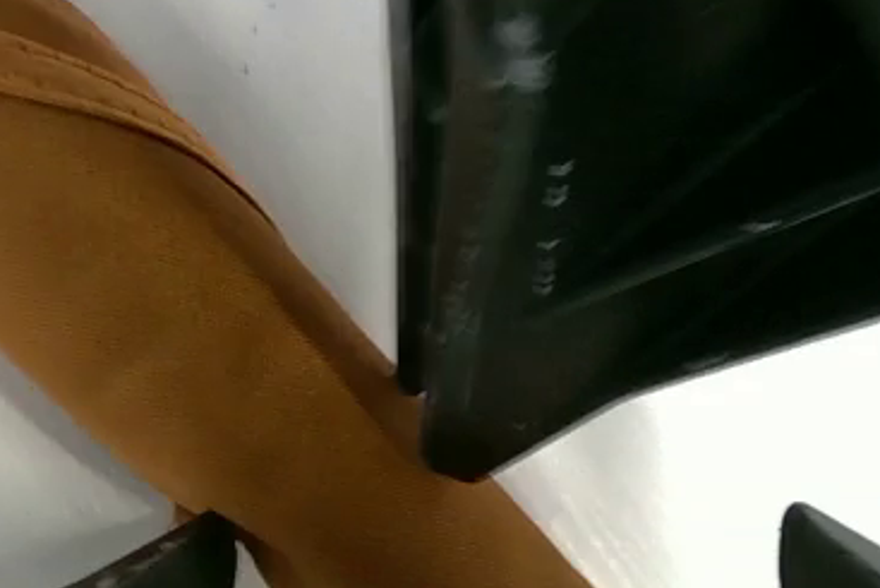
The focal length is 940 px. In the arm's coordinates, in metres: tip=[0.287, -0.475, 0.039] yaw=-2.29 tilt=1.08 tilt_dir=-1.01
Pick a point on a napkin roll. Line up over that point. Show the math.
Napkin roll: pixel (207, 310)
Going straight down, the gripper lands at: (496, 527)
Gap right in the image: about -0.046 m
Gap up in the image: about 0.030 m
Image right, in the arm's axes = (cos(yaw), sin(yaw)) = (cos(-2.29), sin(-2.29)) = (-0.659, -0.752)
Image up, in the arm's axes = (-sin(yaw), cos(yaw)) = (0.752, -0.659)
Move = gap right * image right + gap up * image up = -0.046 * (-0.659, -0.752) + 0.030 * (0.752, -0.659) = (0.053, 0.015) m
New position = tip + move = (0.287, -0.475) + (0.053, 0.015) = (0.340, -0.460) m
Distance to move = sqrt(0.053^2 + 0.015^2) = 0.055 m
Already lined up (within 0.02 m)? 0.055 >= 0.02, so no
